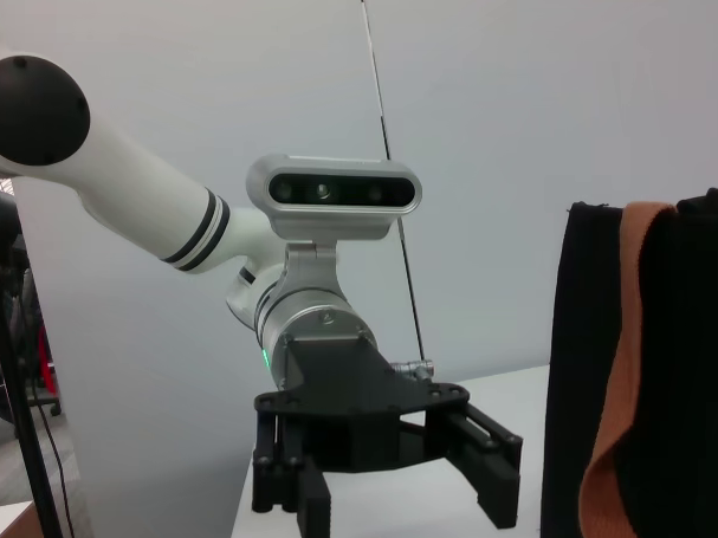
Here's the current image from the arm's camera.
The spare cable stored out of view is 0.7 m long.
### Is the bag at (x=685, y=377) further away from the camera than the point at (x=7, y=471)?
no

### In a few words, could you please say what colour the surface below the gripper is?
Plain white

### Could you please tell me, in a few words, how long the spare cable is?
0.7 m

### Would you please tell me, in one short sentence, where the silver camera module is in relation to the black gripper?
The silver camera module is above the black gripper.

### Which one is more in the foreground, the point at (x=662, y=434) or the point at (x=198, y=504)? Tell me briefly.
The nearer one is the point at (x=662, y=434).

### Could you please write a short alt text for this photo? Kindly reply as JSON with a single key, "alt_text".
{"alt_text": "A white robot arm with a black gripper and a silver camera, beside a black fabric item with an orange-brown strap."}

